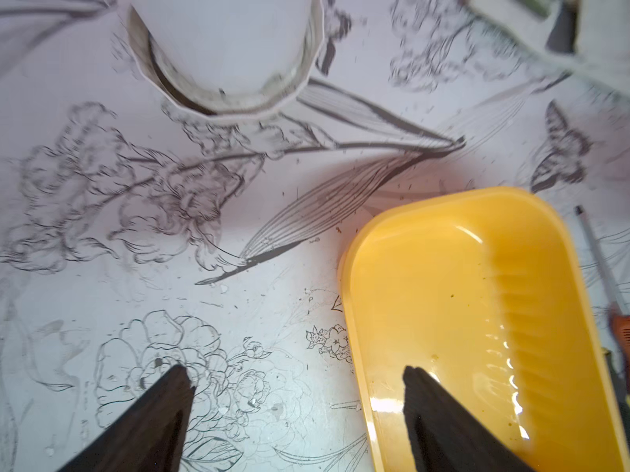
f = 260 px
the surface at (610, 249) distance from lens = 27 centimetres
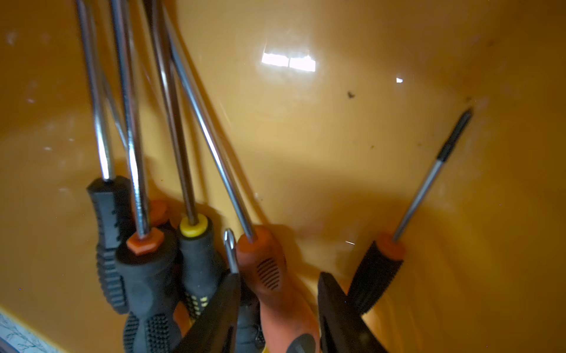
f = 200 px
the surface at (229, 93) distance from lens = 8 centimetres
